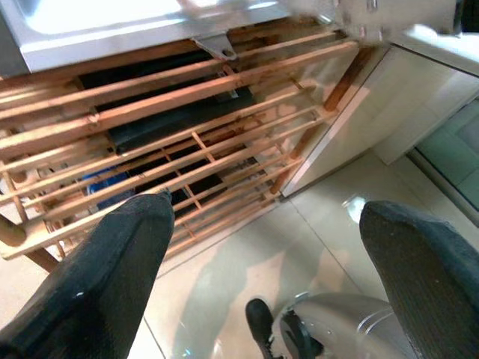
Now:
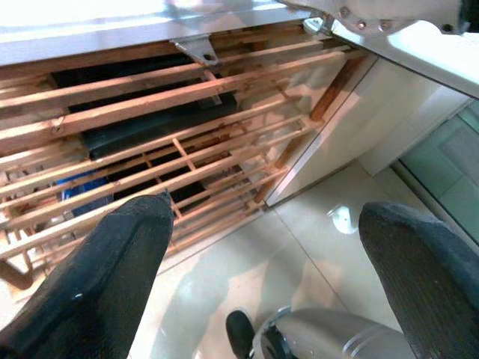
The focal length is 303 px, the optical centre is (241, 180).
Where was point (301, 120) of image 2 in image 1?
[315, 111]
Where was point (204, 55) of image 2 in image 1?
[223, 51]
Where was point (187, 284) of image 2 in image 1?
[206, 274]
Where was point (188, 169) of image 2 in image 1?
[208, 161]
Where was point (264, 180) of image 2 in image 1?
[280, 171]
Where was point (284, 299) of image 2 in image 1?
[301, 286]
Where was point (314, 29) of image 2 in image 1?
[327, 20]
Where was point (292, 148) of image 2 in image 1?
[306, 138]
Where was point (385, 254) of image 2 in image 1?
on the gripper
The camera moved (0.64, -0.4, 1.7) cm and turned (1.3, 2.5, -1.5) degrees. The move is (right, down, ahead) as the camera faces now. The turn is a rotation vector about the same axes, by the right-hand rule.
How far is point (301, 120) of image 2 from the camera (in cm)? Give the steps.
Match in image 1: (315, 111)
Lens distortion: small
With the camera's turn undone = (315, 111) rotated by (-1.3, -2.5, 1.5) degrees = (302, 121)
Parallax in x = 302 - 301 = 1 px, too small to triangulate
Estimated depth ≈ 60.8 cm
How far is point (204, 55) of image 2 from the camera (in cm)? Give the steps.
Match in image 1: (223, 51)
Lens distortion: small
With the camera's turn undone = (223, 51) rotated by (-1.3, -2.5, 1.5) degrees = (213, 58)
Parallax in x = 213 - 204 = 9 px, too small to triangulate
Estimated depth ≈ 31.7 cm
